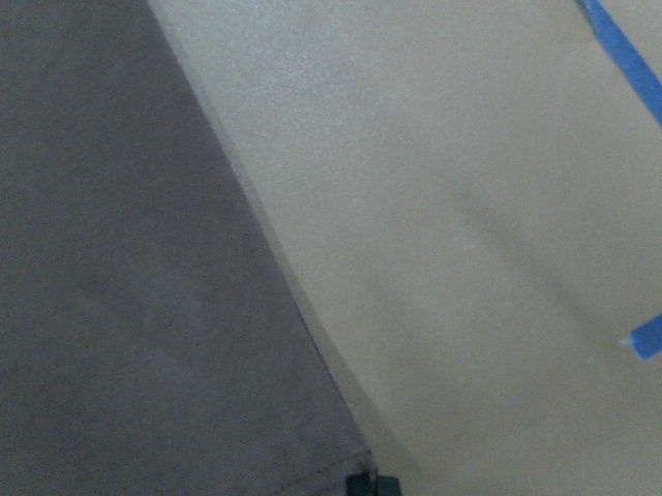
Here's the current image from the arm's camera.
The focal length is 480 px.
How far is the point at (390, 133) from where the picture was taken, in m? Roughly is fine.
I'd say 0.18 m.
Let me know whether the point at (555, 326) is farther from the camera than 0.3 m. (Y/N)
N
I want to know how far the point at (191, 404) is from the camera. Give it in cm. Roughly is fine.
Around 16 cm.
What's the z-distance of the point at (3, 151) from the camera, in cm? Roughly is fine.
18 cm from the camera.
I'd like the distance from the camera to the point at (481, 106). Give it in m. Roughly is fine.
About 0.18 m.
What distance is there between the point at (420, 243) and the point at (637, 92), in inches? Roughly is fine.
Straight line: 4 in.
